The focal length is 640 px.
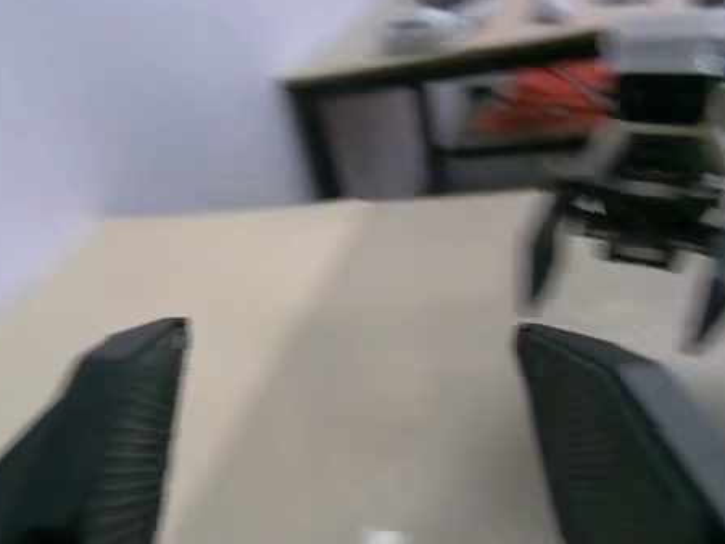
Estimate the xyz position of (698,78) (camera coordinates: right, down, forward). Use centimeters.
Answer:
(14.9, -8.7, 29.7)

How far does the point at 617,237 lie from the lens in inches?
13.00

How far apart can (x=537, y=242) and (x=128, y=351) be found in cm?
28.1

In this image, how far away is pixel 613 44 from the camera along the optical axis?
31.4cm

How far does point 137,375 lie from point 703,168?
0.30 m

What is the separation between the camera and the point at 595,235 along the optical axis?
0.34m

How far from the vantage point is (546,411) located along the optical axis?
94mm

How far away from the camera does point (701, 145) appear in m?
0.30

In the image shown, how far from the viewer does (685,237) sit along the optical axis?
314 mm

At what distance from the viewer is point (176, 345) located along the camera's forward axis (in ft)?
0.31

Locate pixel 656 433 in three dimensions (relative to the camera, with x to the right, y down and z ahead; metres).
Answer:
(0.030, 0.017, 0.067)

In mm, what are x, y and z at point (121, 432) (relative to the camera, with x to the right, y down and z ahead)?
(-26, 17, 66)

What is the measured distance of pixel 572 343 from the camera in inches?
3.55

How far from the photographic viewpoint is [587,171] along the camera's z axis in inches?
12.71
